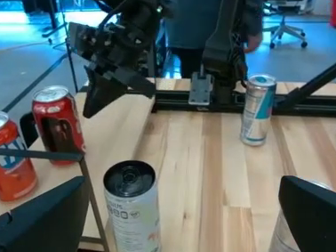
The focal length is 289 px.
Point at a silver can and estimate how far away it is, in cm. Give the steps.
Position in the image: (133, 216)
Opposite edges: (111, 224), (159, 217)
Apparent size = √((159 − 111)² + (224 − 217)²) = 49 px
True size ≈ 5.3 cm
Depth = focal length × true size ÷ apparent size = 289 × 5.3 ÷ 49 = 31.3 cm
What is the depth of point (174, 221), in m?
0.45
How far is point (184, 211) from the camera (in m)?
0.46
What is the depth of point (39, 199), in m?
0.08
